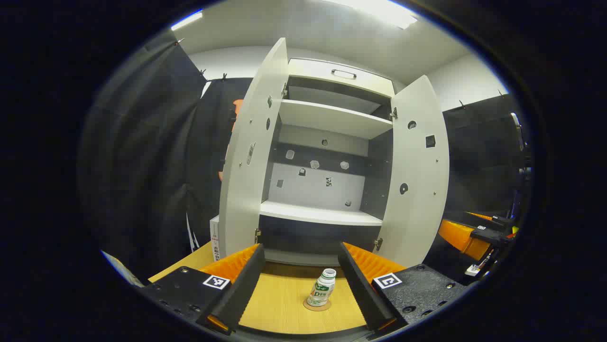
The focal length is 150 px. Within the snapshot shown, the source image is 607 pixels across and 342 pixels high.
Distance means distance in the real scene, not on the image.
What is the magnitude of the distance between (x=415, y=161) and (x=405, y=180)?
0.081m

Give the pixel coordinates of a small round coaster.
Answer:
(317,306)

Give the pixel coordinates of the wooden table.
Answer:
[285, 308]

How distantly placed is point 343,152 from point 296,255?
0.605m

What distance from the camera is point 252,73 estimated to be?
98.4 cm

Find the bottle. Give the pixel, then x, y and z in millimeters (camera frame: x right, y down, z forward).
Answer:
(323, 287), at (59, 366, 308)

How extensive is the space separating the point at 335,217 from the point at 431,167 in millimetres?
374

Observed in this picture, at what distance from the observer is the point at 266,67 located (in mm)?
250

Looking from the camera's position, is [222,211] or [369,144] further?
[369,144]

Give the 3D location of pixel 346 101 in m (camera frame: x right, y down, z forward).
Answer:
(0.223, -0.415, 0.675)

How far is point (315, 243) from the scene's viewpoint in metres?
0.630

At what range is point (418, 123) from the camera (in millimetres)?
358

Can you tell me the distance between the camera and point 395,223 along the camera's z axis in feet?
1.325

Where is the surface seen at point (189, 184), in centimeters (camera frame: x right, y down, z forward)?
(-74.1, 8.2, 78.9)

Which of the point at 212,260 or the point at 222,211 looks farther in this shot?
the point at 212,260

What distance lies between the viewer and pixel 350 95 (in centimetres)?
60.9

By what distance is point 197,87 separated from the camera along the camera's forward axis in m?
0.774

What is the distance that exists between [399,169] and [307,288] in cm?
59.2

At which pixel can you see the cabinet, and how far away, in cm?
(327, 156), 77.1 cm

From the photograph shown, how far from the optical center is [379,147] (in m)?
0.649
